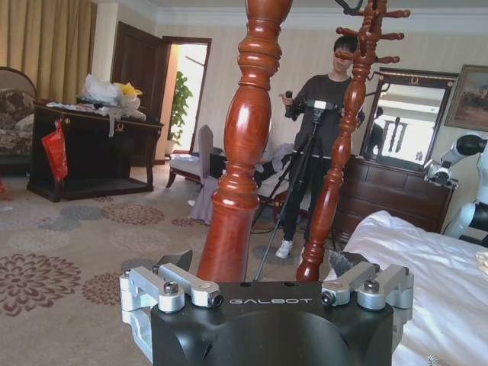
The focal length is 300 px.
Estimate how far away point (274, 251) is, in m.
2.566
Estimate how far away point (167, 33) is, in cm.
466.3
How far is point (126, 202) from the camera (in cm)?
299.7
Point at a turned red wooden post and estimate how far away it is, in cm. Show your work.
Position in the image: (224, 257)
Opposite edges: (224, 135), (266, 143)
Span in pixels = sqrt((266 - 224)^2 + (143 - 135)^2) = 43 px
Actual span: about 7.3 cm
Depth = focal length * actual span / span in pixels = 300 * 7.3 / 43 = 50.9 cm
